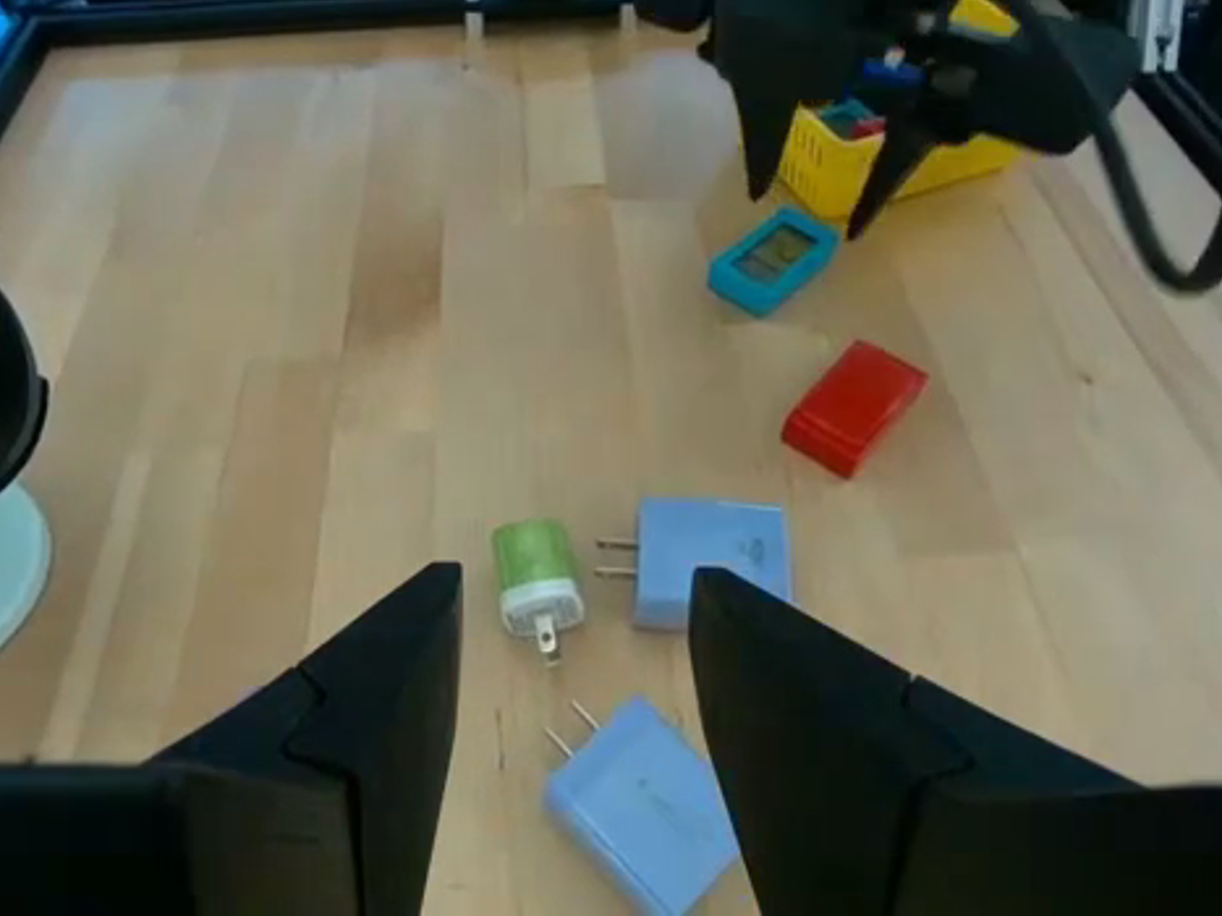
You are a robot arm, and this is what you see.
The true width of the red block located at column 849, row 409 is 0.034m.
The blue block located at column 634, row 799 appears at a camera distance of 0.262m.
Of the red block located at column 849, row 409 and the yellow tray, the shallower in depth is the red block.
